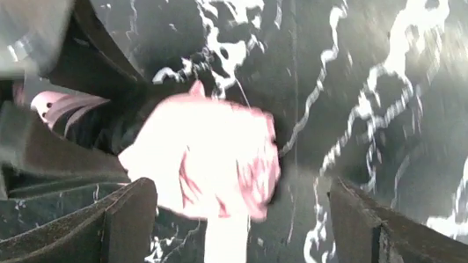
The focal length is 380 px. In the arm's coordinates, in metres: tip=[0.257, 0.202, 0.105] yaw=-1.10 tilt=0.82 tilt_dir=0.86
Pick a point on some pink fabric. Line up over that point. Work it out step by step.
Pink fabric: pixel (204, 150)
Where the gripper would land: (302, 151)
Error right in the picture ≈ -0.038 m
Error up in the picture ≈ 0.006 m
Picture right, in the arm's axes = (cos(yaw), sin(yaw)) = (cos(-1.10), sin(-1.10)) = (0.454, -0.891)
Picture up, in the arm's axes = (-sin(yaw), cos(yaw)) = (0.891, 0.454)
Move = error right × picture right + error up × picture up = -0.038 × (0.454, -0.891) + 0.006 × (0.891, 0.454) = (-0.012, 0.037) m
New position = tip + move = (0.257, 0.202) + (-0.012, 0.037) = (0.245, 0.239) m
Distance to move = √((-0.012)² + 0.037²) = 0.039 m
Already lined up (within 0.02 m)? 0.039 ≥ 0.02, so no
